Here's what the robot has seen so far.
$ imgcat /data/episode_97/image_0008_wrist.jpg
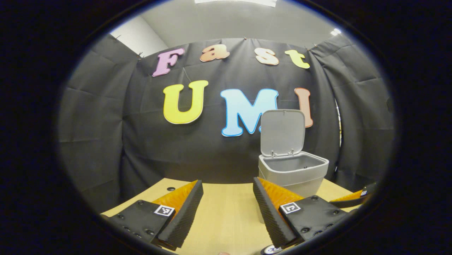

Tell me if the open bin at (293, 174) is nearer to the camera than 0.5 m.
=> Yep.
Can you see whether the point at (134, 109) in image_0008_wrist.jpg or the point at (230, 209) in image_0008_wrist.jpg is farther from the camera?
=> The point at (134, 109) in image_0008_wrist.jpg is deeper.
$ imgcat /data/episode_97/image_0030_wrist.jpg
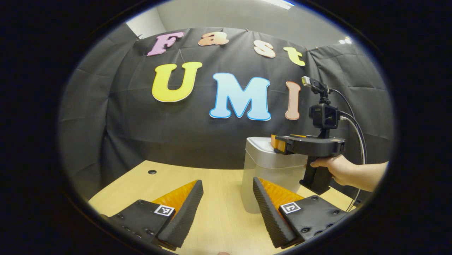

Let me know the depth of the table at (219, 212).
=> Depth: 0.359 m.
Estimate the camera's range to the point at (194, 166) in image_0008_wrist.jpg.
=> Around 0.772 m.
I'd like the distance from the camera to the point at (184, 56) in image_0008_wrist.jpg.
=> It's 0.795 m away.
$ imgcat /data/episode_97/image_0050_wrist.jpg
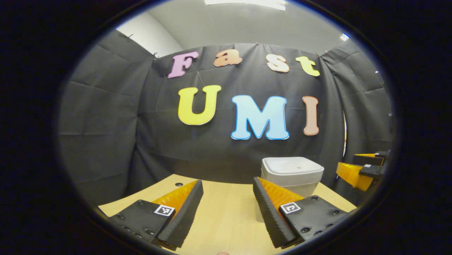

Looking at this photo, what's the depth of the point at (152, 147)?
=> About 0.907 m.
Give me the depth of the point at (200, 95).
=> It's about 0.885 m away.
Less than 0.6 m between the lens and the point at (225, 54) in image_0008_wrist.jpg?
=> Nope.
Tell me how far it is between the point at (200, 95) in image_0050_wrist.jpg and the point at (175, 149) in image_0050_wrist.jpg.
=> Roughly 0.560 m in a straight line.
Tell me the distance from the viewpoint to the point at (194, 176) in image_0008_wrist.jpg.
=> Around 0.776 m.
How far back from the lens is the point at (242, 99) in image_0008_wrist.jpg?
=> About 0.752 m from the camera.
